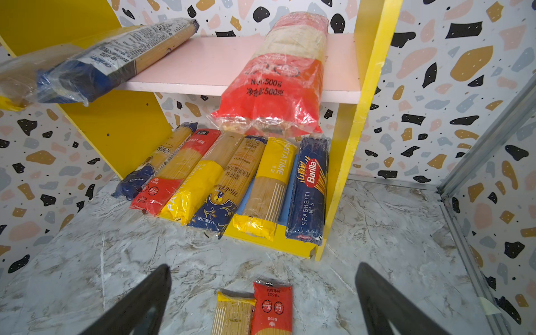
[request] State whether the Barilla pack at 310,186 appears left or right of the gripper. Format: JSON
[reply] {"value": "right"}
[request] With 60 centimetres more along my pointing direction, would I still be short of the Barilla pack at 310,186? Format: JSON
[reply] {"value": false}
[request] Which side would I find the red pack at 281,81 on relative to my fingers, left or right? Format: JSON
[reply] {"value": "right"}
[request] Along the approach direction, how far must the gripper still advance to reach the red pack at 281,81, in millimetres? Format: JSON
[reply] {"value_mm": 85}
